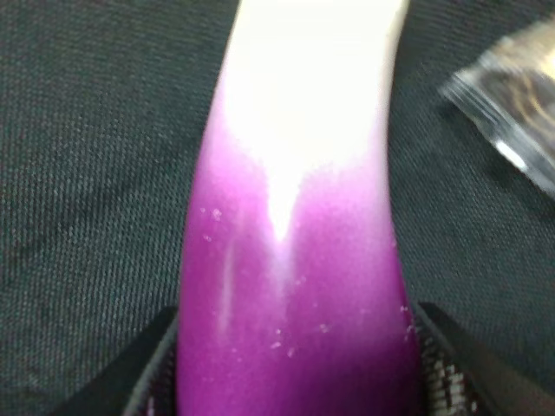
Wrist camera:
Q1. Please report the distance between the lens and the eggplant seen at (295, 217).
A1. 3.4 inches, roughly.

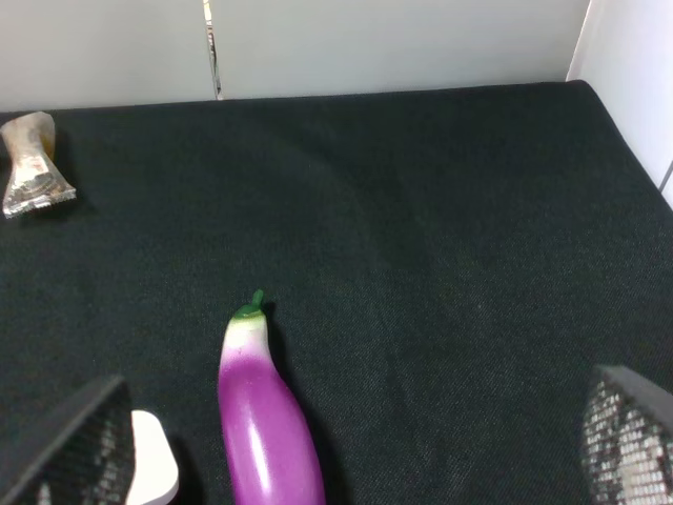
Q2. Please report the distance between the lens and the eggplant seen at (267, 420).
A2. 14.8 inches, roughly.

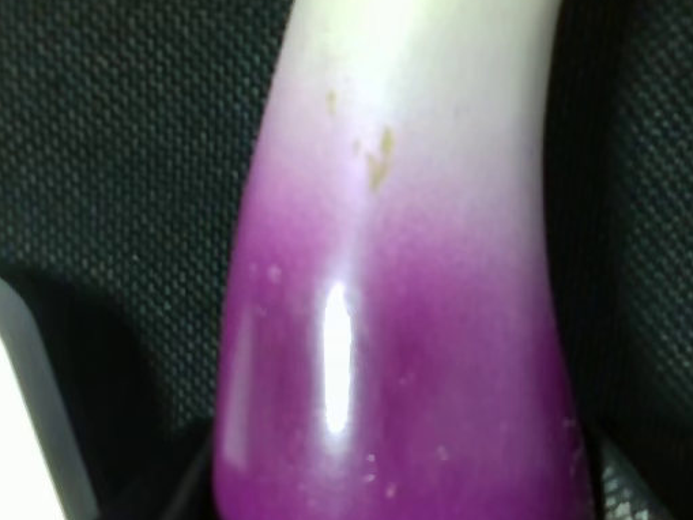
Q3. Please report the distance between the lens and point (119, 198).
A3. 5.4 inches, roughly.

